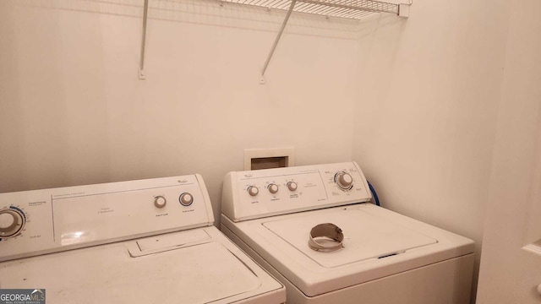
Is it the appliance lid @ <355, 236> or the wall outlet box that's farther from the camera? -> the wall outlet box
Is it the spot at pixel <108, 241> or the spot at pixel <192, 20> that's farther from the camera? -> the spot at pixel <192, 20>
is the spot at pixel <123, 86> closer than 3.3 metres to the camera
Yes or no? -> yes
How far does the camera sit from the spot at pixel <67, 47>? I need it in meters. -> 1.49 metres
